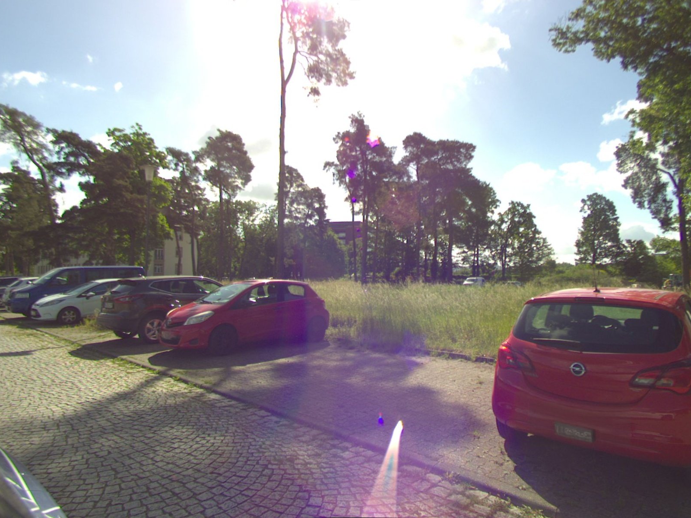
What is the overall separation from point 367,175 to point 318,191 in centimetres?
3218

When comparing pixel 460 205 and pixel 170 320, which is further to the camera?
pixel 460 205

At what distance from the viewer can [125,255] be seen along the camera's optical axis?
53.1 metres

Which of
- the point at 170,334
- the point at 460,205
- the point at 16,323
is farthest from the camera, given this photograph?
the point at 460,205

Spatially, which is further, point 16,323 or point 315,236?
point 315,236

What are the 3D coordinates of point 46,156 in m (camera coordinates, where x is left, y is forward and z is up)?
(34.07, 50.17, 11.39)

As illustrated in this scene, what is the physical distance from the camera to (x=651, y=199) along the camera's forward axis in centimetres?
3997

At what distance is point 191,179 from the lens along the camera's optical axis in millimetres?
69846

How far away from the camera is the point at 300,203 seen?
256ft

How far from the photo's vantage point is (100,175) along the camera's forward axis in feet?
123

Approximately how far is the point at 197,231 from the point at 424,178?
42.5 meters

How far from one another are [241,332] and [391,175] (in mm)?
44754

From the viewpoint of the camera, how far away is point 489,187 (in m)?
49.8

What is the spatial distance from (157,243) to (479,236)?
3816cm

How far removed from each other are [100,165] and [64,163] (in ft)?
8.96

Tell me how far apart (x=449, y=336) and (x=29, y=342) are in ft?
36.1

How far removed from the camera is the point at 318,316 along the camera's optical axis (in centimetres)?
1045

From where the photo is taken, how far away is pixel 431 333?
9.71 meters

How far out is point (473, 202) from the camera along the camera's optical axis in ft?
162

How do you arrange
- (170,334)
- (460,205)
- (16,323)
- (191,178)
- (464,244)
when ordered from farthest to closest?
1. (191,178)
2. (460,205)
3. (464,244)
4. (16,323)
5. (170,334)

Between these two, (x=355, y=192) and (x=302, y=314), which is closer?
(x=302, y=314)

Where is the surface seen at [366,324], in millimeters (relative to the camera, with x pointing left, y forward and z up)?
(-543, 10949, -1623)

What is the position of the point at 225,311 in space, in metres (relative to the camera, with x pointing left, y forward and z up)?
(2.42, 8.79, -1.02)
